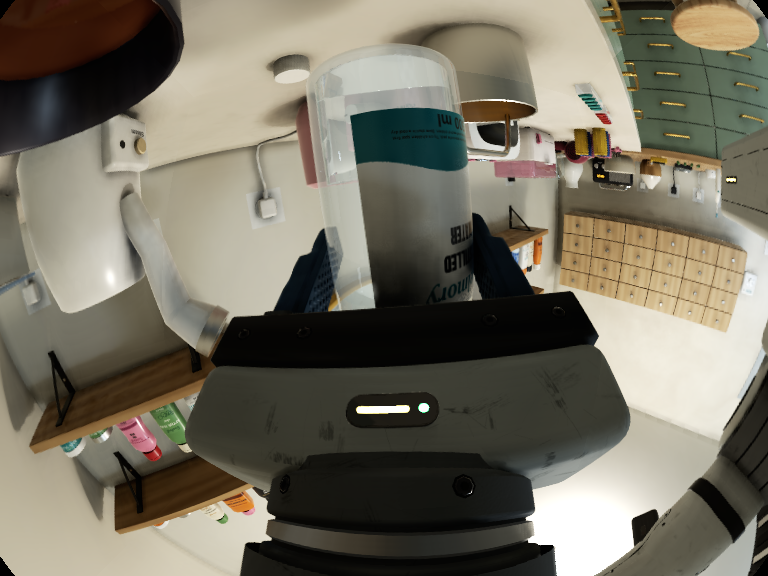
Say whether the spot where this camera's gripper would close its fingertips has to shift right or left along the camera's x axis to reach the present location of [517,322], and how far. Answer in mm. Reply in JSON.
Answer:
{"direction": "right", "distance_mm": 25}

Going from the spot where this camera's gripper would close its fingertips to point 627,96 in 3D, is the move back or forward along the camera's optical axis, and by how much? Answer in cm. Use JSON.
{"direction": "forward", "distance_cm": 6.3}

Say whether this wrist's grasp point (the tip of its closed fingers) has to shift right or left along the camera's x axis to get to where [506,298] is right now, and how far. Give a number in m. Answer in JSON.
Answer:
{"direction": "right", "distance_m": 0.025}

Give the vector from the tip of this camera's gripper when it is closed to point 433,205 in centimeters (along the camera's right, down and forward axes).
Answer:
(0.9, 0.0, -6.0)

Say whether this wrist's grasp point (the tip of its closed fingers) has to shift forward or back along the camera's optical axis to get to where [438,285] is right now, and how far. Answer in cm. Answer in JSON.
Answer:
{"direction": "back", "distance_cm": 4.8}

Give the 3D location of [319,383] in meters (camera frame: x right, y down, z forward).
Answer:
(-0.015, 0.022, 0.061)

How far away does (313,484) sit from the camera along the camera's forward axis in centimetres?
3.8

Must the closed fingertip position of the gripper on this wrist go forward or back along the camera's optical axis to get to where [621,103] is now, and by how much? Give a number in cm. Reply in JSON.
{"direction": "forward", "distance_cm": 9.2}

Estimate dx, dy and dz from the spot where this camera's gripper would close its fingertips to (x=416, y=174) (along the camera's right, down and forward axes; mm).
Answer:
(2, -10, -65)

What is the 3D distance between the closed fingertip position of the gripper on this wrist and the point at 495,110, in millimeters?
195

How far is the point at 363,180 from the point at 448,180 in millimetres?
32

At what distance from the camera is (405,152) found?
9.2cm

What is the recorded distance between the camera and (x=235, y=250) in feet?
1.757

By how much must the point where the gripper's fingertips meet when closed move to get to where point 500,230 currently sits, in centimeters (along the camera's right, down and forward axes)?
(50.2, -22.1, 99.1)

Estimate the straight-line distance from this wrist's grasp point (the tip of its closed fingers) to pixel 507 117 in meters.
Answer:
0.189

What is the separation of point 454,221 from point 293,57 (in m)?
0.202

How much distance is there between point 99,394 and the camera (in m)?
0.330

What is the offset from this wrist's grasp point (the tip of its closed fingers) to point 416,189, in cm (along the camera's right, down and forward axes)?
(0.2, -0.4, -6.3)

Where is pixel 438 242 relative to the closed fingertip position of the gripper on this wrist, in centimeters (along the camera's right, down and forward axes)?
(1.1, 1.4, -5.4)

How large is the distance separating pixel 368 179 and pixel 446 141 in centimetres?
3.4
